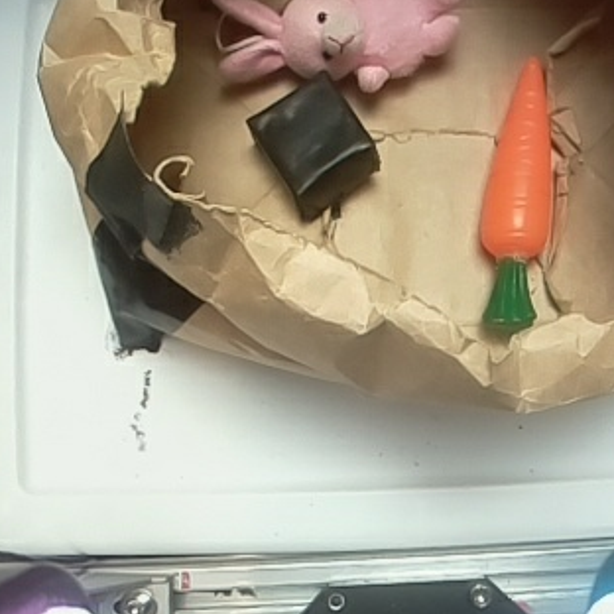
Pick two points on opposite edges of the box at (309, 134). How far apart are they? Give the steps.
Physical span ≈ 4.8 cm
Endpoints: (285, 97), (347, 193)
Apparent span = sqrt((347 - 285)^2 + (193 - 97)^2) = 114 px
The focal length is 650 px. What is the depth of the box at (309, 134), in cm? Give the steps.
Distance from the camera = focal length * physical span / apparent span = 650 * 4.8 / 114 = 27.4 cm
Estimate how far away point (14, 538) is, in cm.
29.1
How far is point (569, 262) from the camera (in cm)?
29.2
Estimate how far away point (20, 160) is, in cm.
30.4
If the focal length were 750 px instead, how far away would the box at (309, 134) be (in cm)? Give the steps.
Distance from the camera = focal length * physical span / apparent span = 750 * 4.8 / 114 = 31.6 cm
